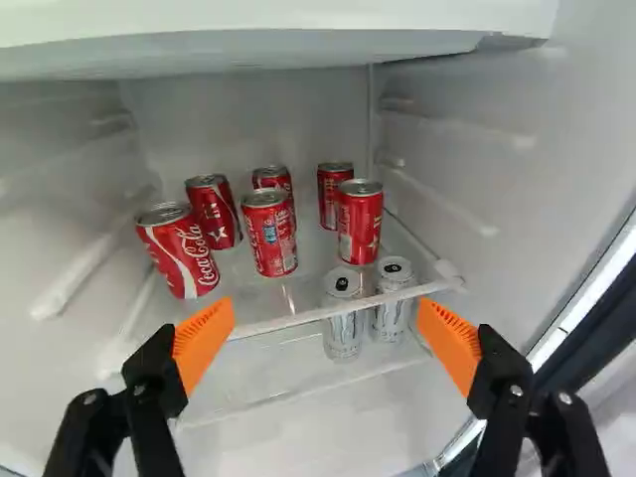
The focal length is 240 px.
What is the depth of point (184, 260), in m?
0.251
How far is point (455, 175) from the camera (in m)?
0.273
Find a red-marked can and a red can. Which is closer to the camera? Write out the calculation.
Red-marked can: pixel (209, 191), depth ≈ 31.1 cm
Red can: pixel (171, 234), depth ≈ 23.3 cm
Depths: 23.3 < 31.1
Closer: red can
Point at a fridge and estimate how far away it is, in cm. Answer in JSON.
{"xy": [487, 109], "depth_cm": 22.0}
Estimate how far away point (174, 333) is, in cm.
12.5
